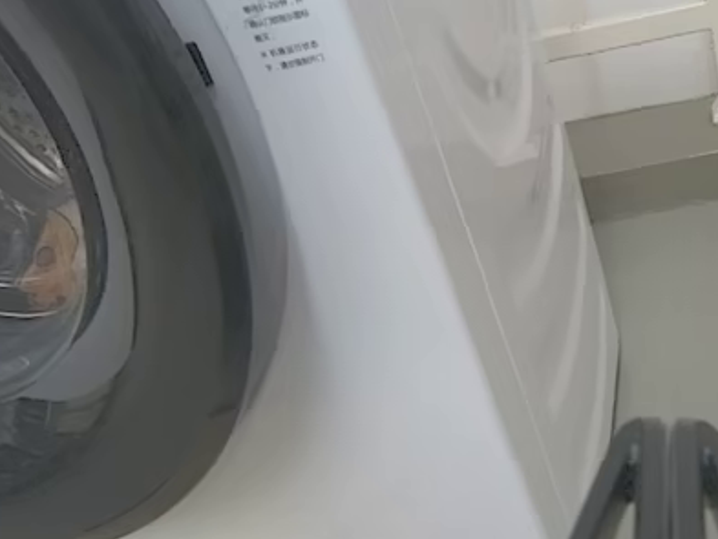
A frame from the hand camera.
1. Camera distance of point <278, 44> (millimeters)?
424
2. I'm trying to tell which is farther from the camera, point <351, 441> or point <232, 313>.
point <351, 441>
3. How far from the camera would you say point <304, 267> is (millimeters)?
479
